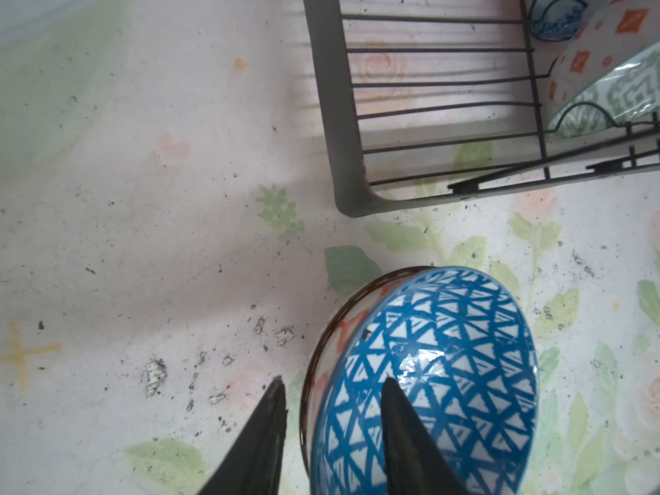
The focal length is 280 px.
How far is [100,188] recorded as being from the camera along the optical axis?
0.144 metres

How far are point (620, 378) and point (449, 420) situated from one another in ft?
0.689

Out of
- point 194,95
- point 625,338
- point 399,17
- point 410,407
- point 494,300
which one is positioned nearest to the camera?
point 410,407

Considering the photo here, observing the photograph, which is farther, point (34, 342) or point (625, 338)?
point (625, 338)

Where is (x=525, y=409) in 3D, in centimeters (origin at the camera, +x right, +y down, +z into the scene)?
(9.7, 7.5, 13.8)

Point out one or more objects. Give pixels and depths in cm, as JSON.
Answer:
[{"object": "table", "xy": [120, 215], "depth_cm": 14.6}]

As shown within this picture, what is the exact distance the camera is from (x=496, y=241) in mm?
207

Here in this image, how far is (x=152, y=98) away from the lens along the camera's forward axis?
14.9 centimetres

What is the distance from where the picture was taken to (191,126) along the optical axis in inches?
6.06

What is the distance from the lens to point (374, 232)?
0.182m

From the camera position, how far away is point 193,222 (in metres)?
0.155

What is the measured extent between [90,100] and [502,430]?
26.1cm

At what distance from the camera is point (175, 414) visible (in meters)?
0.155

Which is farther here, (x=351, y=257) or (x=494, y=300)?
(x=351, y=257)

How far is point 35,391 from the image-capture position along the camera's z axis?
13.9 cm

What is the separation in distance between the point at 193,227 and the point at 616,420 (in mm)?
368

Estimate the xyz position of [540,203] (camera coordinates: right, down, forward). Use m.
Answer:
(0.168, -0.033, 0.218)

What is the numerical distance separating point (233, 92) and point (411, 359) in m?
0.175
